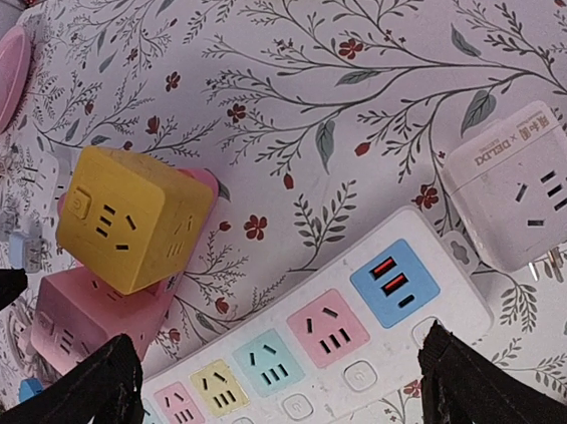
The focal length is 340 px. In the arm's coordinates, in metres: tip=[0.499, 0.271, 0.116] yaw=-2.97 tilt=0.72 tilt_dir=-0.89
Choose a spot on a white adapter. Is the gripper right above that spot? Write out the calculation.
White adapter: at (518, 182)
Spot straight below the gripper: (339, 307)
Error right in the image: about 0.084 m
Error up in the image: about 0.051 m
Image right, in the arm's axes = (cos(yaw), sin(yaw)) = (cos(-2.97), sin(-2.97)) = (-0.985, -0.171)
Image up, in the arm's axes = (-sin(yaw), cos(yaw)) = (0.171, -0.985)
Move = error right * image right + error up * image up = 0.084 * (-0.985, -0.171) + 0.051 * (0.171, -0.985) = (-0.074, -0.065) m
Target = tip + move = (0.499, 0.271) + (-0.074, -0.065) = (0.425, 0.206) m
Distance to move = sqrt((-0.074)^2 + (-0.065)^2) = 0.098 m
Lined up (within 0.02 m)? 0.098 >= 0.02, so no
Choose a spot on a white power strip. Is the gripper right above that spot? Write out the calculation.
White power strip: at (335, 344)
Spot straight below the gripper: (339, 307)
Error right in the image: about -0.002 m
Error up in the image: about -0.020 m
Image right, in the arm's axes = (cos(yaw), sin(yaw)) = (cos(-2.97), sin(-2.97)) = (-0.985, -0.171)
Image up, in the arm's axes = (-sin(yaw), cos(yaw)) = (0.171, -0.985)
Move = error right * image right + error up * image up = -0.002 * (-0.985, -0.171) + (-0.020) * (0.171, -0.985) = (-0.001, 0.020) m
Target = tip + move = (0.499, 0.271) + (-0.001, 0.020) = (0.498, 0.291) m
Distance to move = sqrt((-0.001)^2 + 0.020^2) = 0.02002 m
Lined up (within 0.02 m)? 0.02002 >= 0.02, so no
